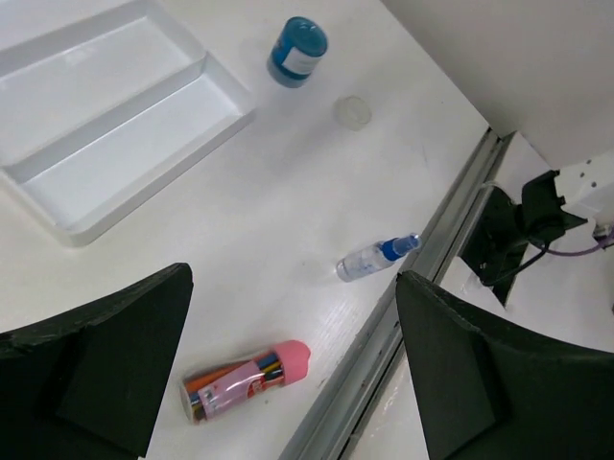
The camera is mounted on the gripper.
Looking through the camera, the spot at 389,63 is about 68.4 cm away.
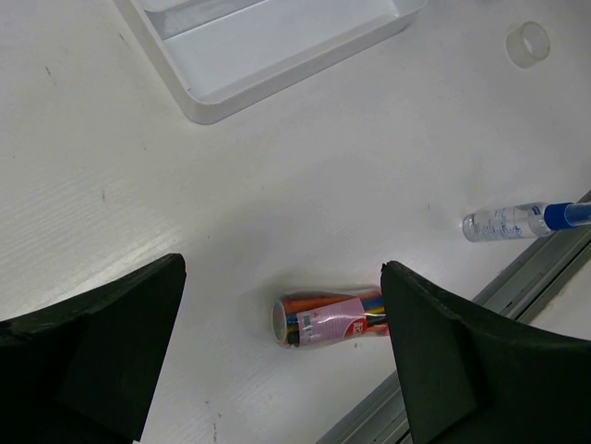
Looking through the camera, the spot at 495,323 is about 8.2 cm away.
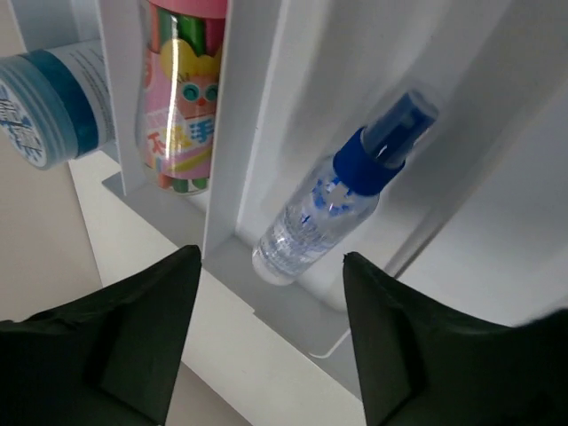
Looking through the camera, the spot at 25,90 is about 18.3 cm away.
